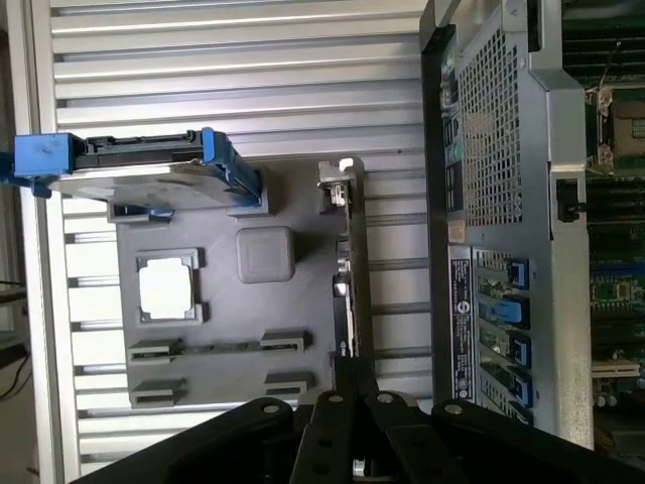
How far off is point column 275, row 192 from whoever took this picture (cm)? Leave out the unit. 34.2
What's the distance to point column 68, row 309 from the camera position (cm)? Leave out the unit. 35.3
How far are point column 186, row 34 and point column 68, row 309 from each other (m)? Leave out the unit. 0.267
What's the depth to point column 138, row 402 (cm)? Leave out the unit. 32.1
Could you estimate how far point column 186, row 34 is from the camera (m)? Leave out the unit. 0.349
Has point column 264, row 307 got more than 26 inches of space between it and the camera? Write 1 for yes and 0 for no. 0
